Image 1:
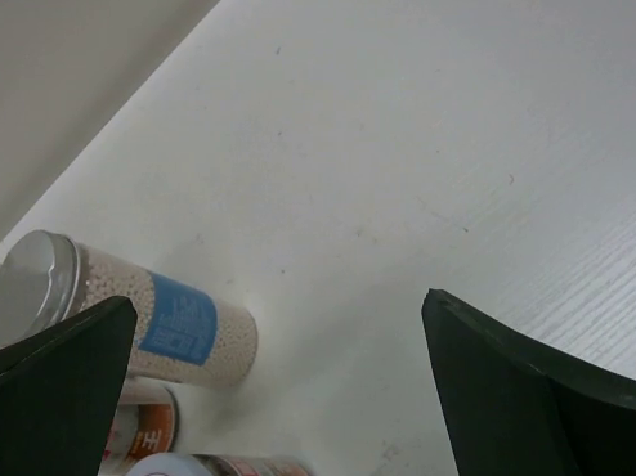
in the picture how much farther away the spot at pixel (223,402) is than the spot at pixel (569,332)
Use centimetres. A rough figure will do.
Close to 9 centimetres.
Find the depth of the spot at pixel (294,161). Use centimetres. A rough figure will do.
Roughly 38 centimetres.
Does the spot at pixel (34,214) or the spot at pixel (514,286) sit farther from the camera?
The spot at pixel (34,214) is farther.
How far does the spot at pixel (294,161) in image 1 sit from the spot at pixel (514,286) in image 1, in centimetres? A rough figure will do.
I'd say 19 centimetres.
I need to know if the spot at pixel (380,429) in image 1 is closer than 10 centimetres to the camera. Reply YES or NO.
NO
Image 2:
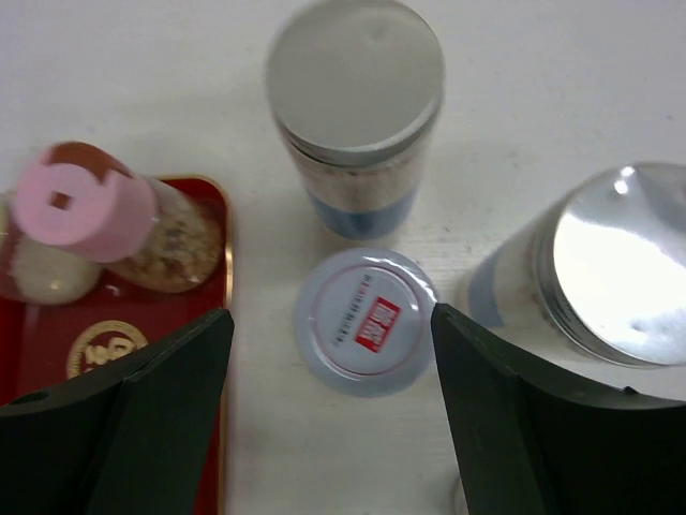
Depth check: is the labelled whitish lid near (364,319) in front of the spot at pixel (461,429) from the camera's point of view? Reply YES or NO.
NO
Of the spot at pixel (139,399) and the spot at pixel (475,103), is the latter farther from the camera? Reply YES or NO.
YES
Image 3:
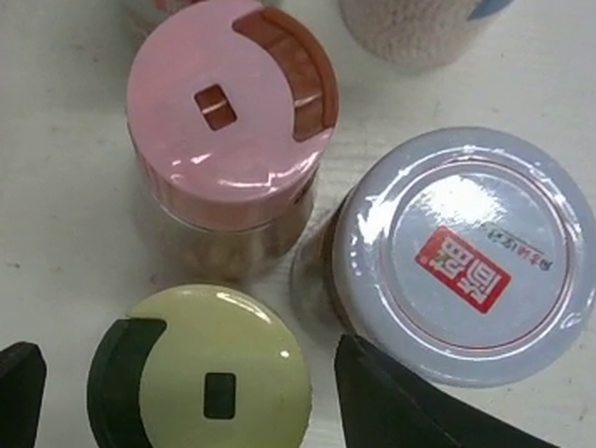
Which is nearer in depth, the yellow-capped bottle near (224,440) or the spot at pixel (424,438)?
The spot at pixel (424,438) is the nearer one.
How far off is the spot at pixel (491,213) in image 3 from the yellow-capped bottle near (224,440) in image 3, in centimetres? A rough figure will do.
8 centimetres
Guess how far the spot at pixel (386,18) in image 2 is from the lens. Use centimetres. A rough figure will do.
Its depth is about 14 centimetres.
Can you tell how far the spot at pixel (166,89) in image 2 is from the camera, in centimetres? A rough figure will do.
About 31 centimetres from the camera.
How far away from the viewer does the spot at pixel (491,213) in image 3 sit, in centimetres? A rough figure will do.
Roughly 16 centimetres from the viewpoint.
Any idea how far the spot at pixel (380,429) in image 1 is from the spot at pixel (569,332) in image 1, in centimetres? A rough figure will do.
About 11 centimetres.
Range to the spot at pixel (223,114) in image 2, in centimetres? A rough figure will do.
It's roughly 30 centimetres from the lens.
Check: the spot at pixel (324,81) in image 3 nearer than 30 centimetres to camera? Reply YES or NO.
YES
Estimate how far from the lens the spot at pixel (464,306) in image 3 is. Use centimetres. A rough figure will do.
The camera is 15 centimetres from the spot at pixel (464,306) in image 3.
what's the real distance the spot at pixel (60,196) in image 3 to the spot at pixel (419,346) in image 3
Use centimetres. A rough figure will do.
It comes to 15 centimetres.
